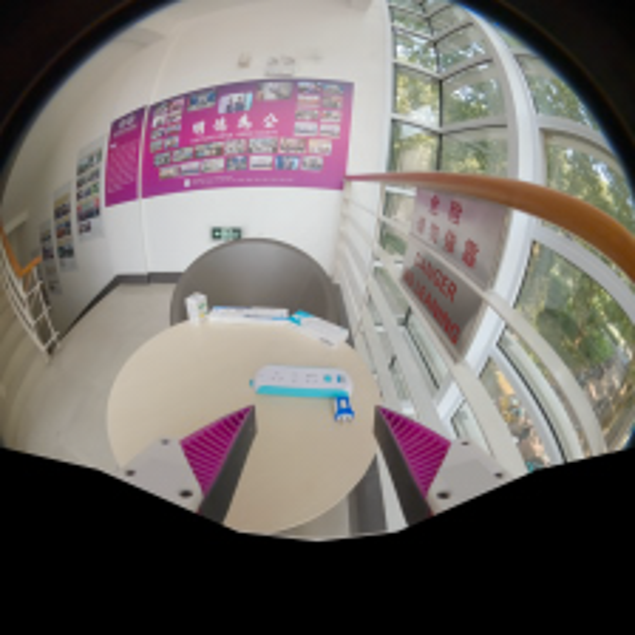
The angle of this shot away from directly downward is 58 deg.
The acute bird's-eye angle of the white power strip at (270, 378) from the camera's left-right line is 1 deg.
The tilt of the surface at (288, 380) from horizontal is 3 deg.
